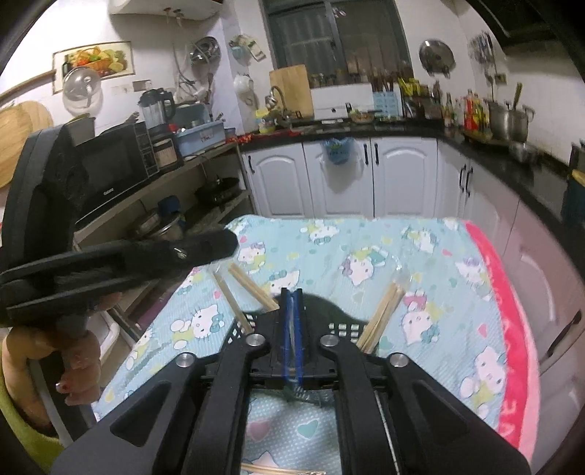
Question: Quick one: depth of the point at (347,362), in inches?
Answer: It's about 2.6 in away.

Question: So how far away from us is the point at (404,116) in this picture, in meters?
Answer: That's 1.354 m.

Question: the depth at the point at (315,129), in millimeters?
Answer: It's 1351 mm away.

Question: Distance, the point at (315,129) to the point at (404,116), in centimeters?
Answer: That's roughly 73.0 cm.

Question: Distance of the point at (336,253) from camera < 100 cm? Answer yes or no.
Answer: yes

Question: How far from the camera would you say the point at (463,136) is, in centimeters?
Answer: About 80.6 cm from the camera.

